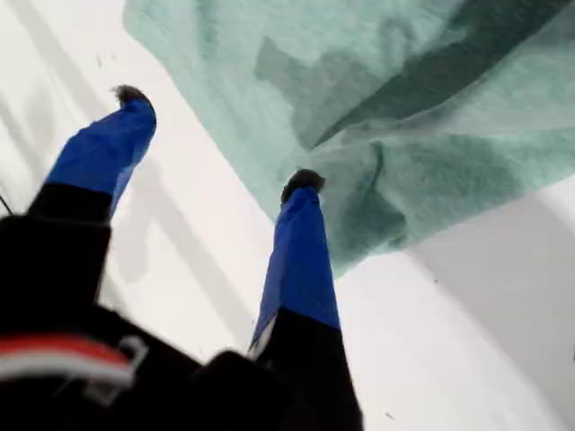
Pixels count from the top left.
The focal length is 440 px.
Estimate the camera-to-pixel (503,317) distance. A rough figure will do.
Approximately 17 cm.
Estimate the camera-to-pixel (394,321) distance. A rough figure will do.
Approximately 21 cm.
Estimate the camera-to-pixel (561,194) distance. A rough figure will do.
Approximately 14 cm.
